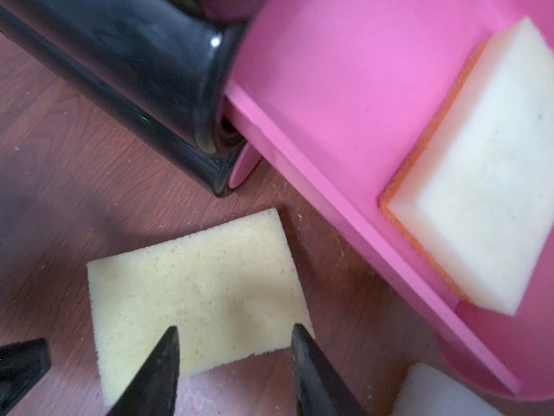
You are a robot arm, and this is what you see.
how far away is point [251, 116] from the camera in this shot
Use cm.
Roughly 7 cm
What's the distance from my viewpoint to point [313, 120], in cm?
Roughly 11 cm
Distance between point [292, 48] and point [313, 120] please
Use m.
Roughly 0.03 m
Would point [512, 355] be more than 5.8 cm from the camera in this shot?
Yes
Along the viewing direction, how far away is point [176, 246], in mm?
Roughly 137 mm
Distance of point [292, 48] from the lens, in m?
Roughly 0.10 m
